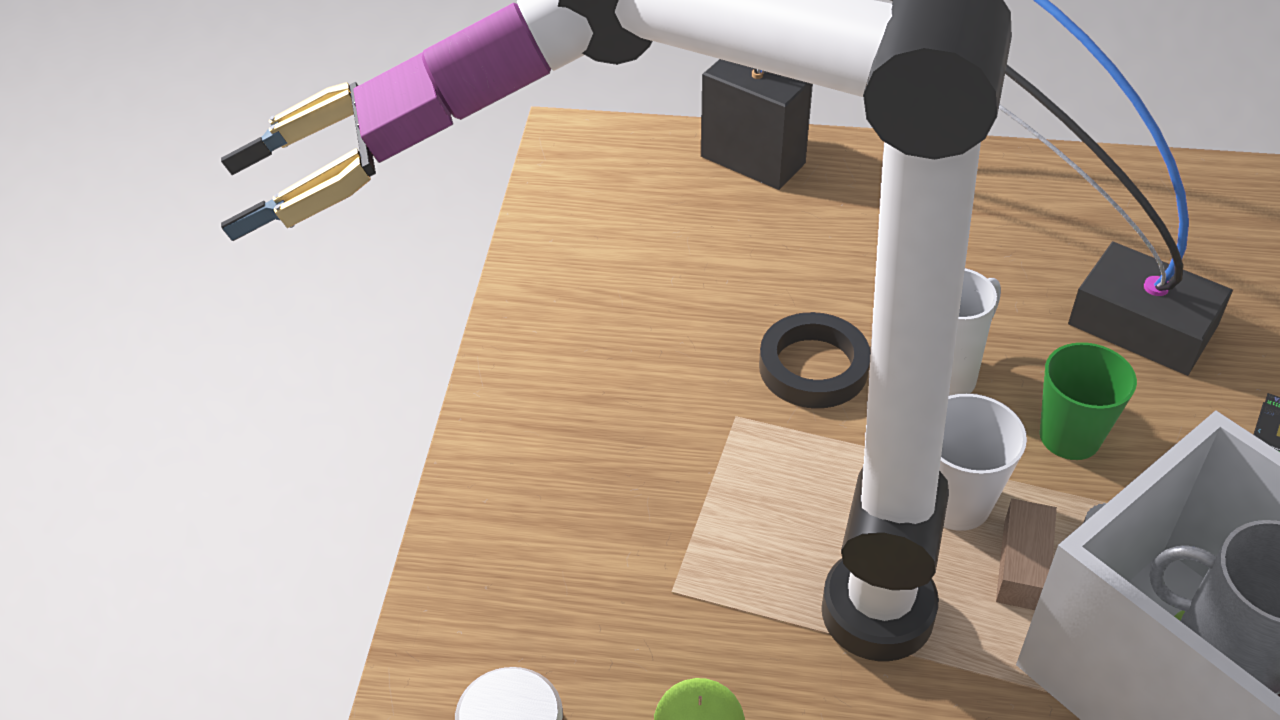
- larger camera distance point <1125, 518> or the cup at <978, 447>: the cup at <978, 447>
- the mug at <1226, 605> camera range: 972 mm
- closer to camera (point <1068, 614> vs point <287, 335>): point <1068, 614>
